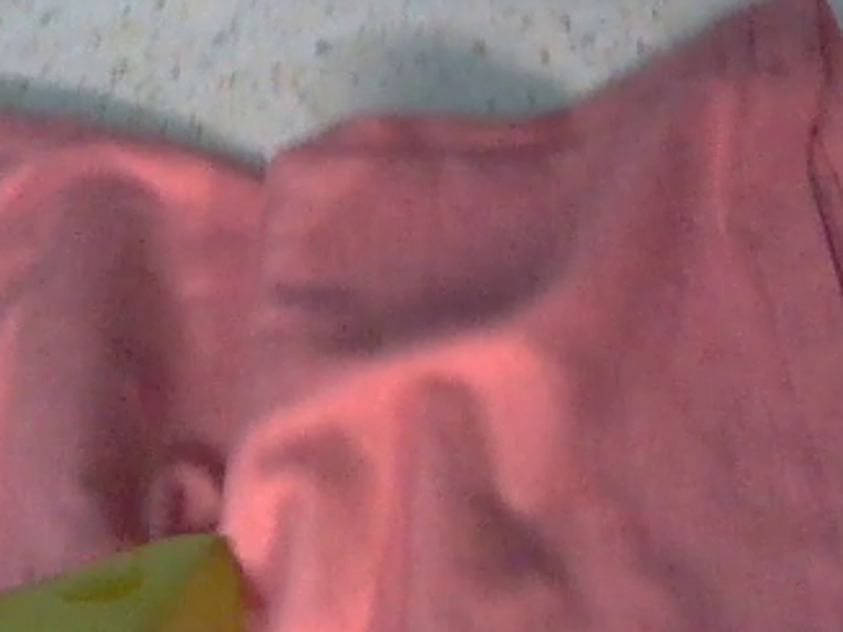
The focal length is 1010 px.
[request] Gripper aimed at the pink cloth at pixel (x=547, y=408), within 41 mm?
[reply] nope
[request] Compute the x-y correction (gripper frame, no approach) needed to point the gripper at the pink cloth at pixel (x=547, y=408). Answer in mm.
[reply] The gripper should go 1 mm to the right and 56 mm down.
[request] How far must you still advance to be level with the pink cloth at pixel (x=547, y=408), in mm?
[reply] Close to 100 mm.
